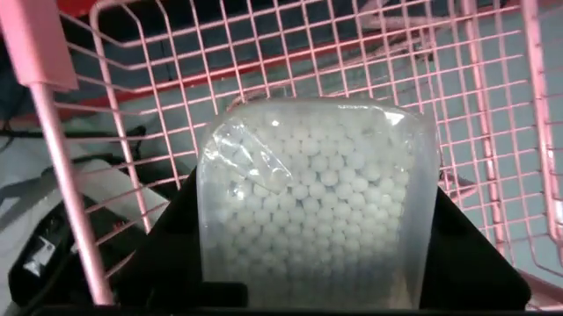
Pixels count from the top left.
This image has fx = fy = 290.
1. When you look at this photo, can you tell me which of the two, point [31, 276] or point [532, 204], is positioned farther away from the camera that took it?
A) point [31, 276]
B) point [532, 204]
B)
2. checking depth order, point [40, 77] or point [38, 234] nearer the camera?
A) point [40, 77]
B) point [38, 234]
A)
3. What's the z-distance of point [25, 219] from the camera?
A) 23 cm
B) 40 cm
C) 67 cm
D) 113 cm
C)
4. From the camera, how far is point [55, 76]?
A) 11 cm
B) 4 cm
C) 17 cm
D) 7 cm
C)
